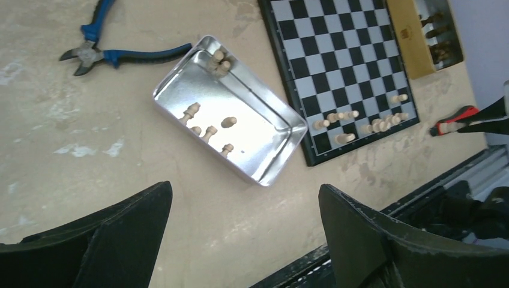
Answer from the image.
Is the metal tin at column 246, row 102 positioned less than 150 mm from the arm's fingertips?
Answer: No.
